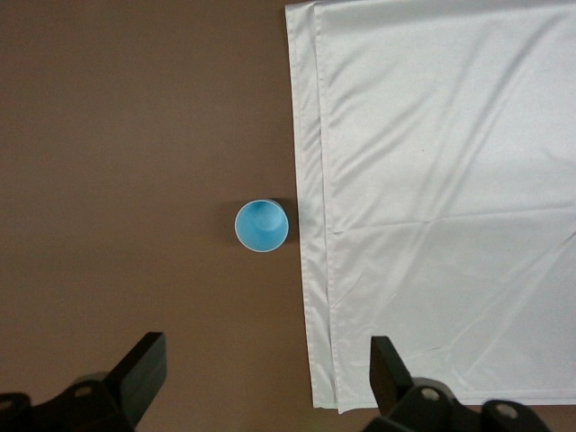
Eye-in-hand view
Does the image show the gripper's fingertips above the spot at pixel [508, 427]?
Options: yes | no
yes
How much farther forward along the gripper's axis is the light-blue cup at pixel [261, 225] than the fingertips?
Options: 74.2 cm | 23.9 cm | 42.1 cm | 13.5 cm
42.1 cm
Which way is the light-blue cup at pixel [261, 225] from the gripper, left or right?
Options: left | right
left
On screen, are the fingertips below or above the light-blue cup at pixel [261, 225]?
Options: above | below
below
